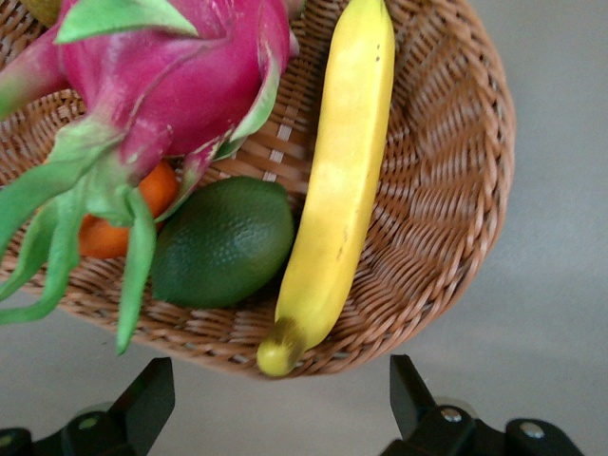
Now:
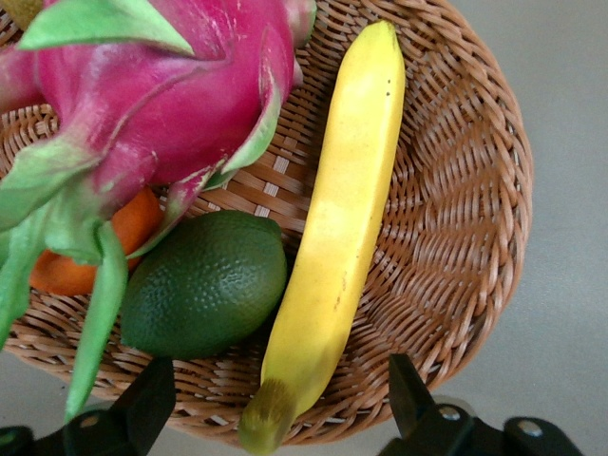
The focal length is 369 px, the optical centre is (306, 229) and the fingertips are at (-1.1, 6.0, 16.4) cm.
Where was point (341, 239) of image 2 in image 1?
[341, 197]
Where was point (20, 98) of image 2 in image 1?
[49, 85]
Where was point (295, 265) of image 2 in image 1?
[301, 222]
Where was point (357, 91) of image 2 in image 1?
[349, 58]
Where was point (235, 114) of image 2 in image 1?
[238, 87]
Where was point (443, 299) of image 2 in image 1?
[436, 246]
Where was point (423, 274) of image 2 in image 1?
[419, 226]
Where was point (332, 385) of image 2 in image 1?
[338, 326]
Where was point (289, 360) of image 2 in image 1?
[299, 302]
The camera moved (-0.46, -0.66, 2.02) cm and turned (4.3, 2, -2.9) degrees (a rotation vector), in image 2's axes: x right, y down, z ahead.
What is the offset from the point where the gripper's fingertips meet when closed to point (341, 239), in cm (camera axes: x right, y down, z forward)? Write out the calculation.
In image 1: (341, 197)
Lens distortion: small
Without the rotation = (341, 197) rotated by (-4.3, -2, 2.9) degrees = (329, 226)
Shift in y = 226 - 239 = -13 px
Pixels from centre = 226 - 229 = -3 px
Depth = (focal length * move down - pixels from centre * move ahead) / shift = (369 * (-0.66) - (-3) * 2.02) / (-13) = (-243.54 - (-6.06)) / (-13) = -237.48 / (-13) = 18.3 cm
Right of the camera = (x - centre x) * depth / focal length = (341 - 306) * 18.3 / 369 = 1.7 cm
Down from the camera = (y - centre y) * depth / focal length = (239 - 229) * 18.3 / 369 = 0.5 cm
From the fingertips = (right, down, depth) - fingertips = (1.7, 0.5, 18.3) - (-1.1, 6.0, 16.4) = (2.8, -5.5, 1.9) cm
Between the fingers? no
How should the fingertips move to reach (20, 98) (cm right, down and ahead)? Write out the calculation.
In image 1: (49, 85)
Lens distortion: small
Without the rotation = (49, 85) rotated by (-4.3, -2, 2.9) degrees = (44, 100)
Shift in x = 44 - 20 = 24 px
Pixels from centre = 44 - 306 = -262 px
Depth = (focal length * move right - pixels from centre * move ahead) / shift = (369 * (-0.46) - (-262) * 2.02) / 24 = (-169.74 - (-529.24)) / 24 = 359.5 / 24 = 15.0 cm
Right of the camera ≈ -11.8 cm
Down from the camera ≈ -5.4 cm
From the fingertips = (right, down, depth) - fingertips = (-11.8, -5.4, 15.0) - (-1.1, 6.0, 16.4) = (-10.7, -11.4, -1.4) cm
Between the fingers? no
